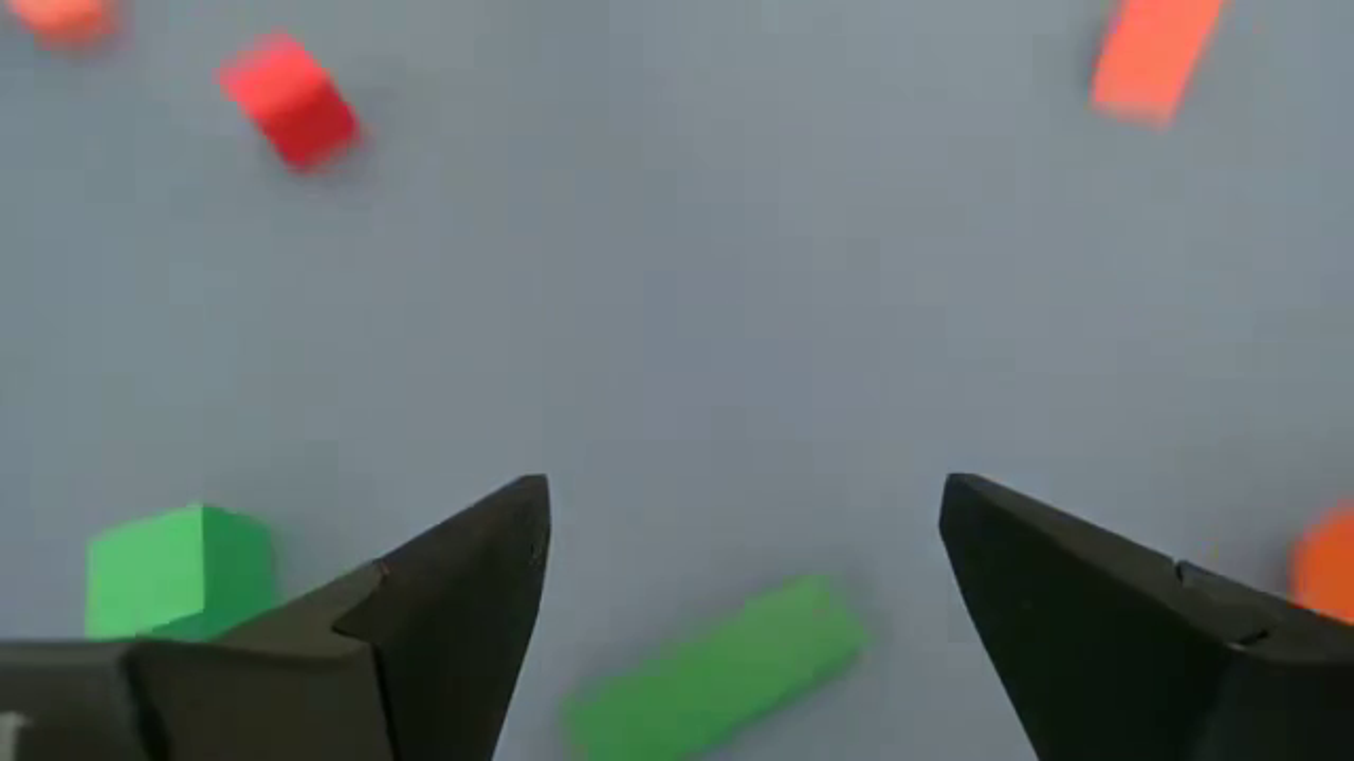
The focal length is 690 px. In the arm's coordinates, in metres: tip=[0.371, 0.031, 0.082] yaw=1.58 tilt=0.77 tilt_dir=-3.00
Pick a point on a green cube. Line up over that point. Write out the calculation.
Green cube: pixel (180, 569)
Spot straight below the gripper: (758, 575)
Error right in the image ≈ -0.143 m
Error up in the image ≈ -0.002 m
Image right, in the arm's axes = (cos(yaw), sin(yaw)) = (cos(1.58), sin(1.58)) = (-0.009, 1.000)
Image up, in the arm's axes = (-sin(yaw), cos(yaw)) = (-1.000, -0.009)
Move = error right · image right + error up · image up = -0.143 · (-0.009, 1.000) + (-0.002) · (-1.000, -0.009) = (0.003, -0.143) m
New position = tip + move = (0.371, 0.031) + (0.003, -0.143) = (0.374, -0.112) m
Length of the move = √(0.003² + (-0.143)²) = 0.143 m
Lined up already (within 0.02 m)? 0.143 ≥ 0.02, so no
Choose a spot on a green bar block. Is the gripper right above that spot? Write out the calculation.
Green bar block: pixel (720, 666)
Spot straight below the gripper: (758, 575)
Error right in the image ≈ -0.010 m
Error up in the image ≈ -0.023 m
Image right, in the arm's axes = (cos(yaw), sin(yaw)) = (cos(1.58), sin(1.58)) = (-0.009, 1.000)
Image up, in the arm's axes = (-sin(yaw), cos(yaw)) = (-1.000, -0.009)
Move = error right · image right + error up · image up = -0.010 · (-0.009, 1.000) + (-0.023) · (-1.000, -0.009) = (0.023, -0.010) m
New position = tip + move = (0.371, 0.031) + (0.023, -0.010) = (0.394, 0.021) m
Length of the move = √(0.023² + (-0.010)²) = 0.025 m
Lined up (within 0.02 m)? 0.025 ≥ 0.02, so no
